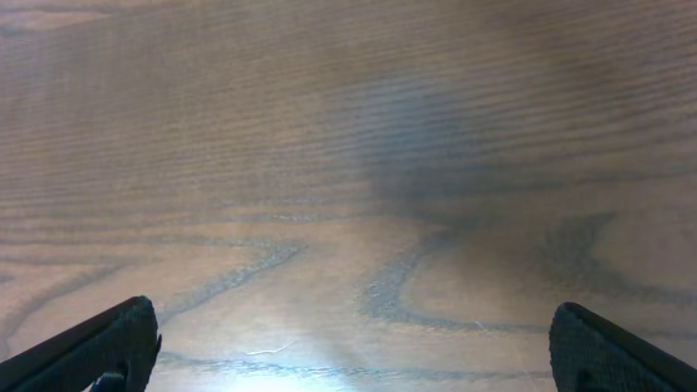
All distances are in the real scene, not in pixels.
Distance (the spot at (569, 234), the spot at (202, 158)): 21 cm
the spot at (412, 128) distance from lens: 23 cm
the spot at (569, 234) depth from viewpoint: 20 cm
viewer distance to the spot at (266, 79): 25 cm
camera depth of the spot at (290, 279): 22 cm
